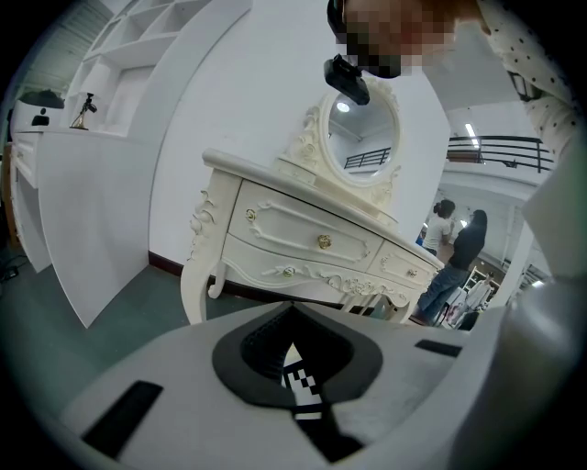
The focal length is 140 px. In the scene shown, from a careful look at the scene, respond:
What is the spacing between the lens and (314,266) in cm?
33.3

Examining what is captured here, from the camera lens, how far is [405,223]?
0.828m

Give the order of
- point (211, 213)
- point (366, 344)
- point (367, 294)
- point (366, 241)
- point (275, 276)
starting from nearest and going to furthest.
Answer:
point (366, 344) < point (211, 213) < point (275, 276) < point (366, 241) < point (367, 294)

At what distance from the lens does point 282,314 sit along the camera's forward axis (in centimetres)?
9.0

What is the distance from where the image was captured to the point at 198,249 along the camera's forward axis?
0.278m

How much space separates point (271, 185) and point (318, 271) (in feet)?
0.763

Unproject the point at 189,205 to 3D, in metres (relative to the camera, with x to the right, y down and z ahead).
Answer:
(-0.534, -0.153, 0.624)

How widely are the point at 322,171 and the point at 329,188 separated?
136 millimetres

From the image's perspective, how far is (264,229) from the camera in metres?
0.267

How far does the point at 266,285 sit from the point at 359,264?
263 mm

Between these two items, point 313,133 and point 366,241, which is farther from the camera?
point 313,133

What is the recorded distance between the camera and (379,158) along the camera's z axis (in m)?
0.678

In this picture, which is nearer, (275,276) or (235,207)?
(235,207)

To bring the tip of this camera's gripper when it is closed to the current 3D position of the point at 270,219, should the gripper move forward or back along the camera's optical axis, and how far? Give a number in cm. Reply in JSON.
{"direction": "forward", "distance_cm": 15.2}

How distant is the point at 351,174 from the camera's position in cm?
68.3

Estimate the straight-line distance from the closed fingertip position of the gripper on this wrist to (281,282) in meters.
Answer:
0.220

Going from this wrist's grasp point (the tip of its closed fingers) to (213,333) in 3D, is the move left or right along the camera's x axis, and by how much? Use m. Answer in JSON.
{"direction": "left", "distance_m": 0.050}

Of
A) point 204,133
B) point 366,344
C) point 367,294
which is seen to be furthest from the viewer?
point 204,133

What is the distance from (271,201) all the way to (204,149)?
0.595 metres

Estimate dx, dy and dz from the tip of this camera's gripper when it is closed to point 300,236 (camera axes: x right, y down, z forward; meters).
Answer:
(0.010, -0.049, 0.176)

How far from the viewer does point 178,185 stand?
1.899ft

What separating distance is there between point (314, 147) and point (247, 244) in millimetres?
556

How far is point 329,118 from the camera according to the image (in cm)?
56.4

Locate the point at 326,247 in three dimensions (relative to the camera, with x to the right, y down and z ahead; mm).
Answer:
(77, 29, 297)

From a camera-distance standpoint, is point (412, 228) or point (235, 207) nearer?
point (235, 207)

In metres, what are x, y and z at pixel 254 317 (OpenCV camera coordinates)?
(-0.024, 0.055, 0.082)

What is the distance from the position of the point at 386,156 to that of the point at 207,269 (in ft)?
3.344
